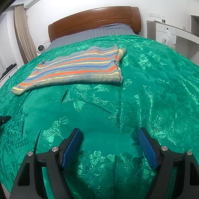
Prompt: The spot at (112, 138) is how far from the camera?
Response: 9.8 centimeters

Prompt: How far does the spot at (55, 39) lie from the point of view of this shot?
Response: 150.1 centimeters

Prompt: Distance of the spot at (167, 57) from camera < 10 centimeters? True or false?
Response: false

